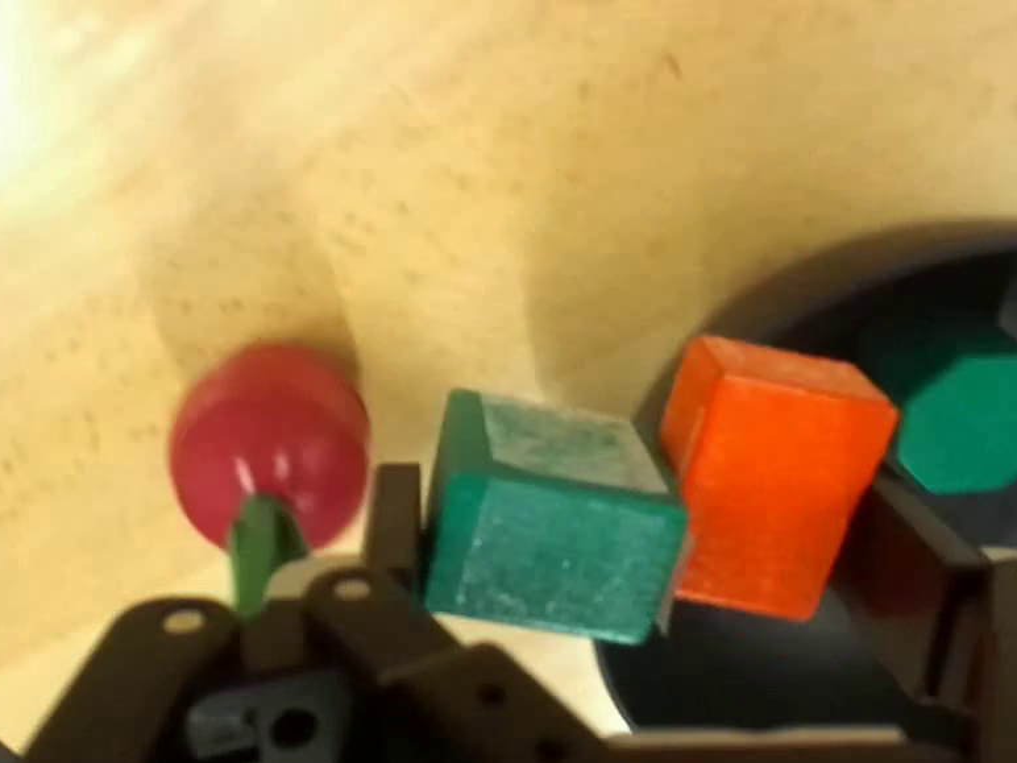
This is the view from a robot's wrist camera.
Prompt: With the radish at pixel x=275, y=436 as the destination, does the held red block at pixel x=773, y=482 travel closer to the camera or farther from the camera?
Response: Farther.

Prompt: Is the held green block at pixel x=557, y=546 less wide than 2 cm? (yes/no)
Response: No.

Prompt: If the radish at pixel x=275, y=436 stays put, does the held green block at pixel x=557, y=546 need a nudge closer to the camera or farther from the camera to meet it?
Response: Farther.

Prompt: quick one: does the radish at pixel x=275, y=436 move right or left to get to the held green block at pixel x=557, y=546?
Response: Right.

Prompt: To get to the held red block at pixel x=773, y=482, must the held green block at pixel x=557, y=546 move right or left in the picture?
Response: Right.

